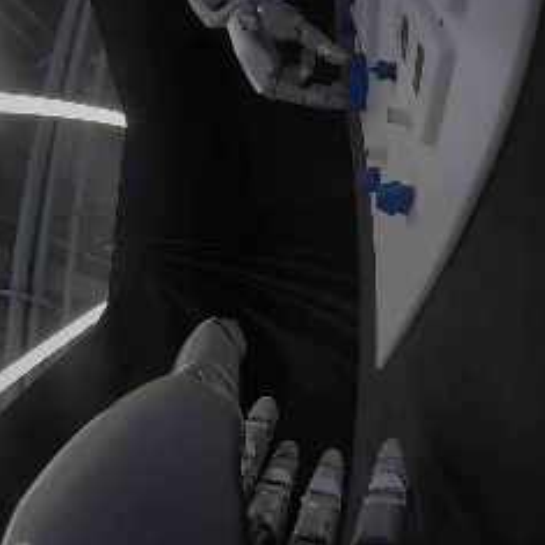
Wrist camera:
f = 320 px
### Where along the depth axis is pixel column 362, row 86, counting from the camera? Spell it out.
eleven inches

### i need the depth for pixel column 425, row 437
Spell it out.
five inches

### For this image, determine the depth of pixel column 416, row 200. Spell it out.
six inches

